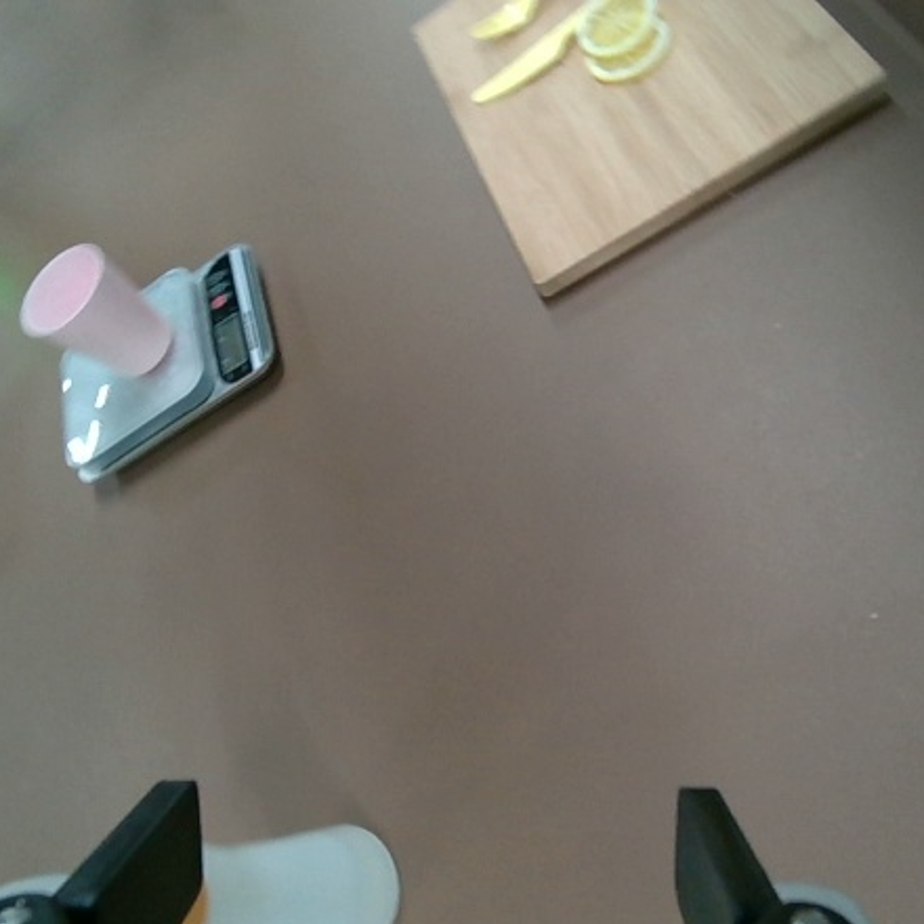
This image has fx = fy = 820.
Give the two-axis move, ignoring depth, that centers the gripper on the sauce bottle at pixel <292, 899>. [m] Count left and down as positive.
(+0.084, +0.149)
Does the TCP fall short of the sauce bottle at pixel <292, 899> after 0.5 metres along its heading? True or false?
False
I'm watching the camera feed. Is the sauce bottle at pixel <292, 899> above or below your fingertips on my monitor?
Below
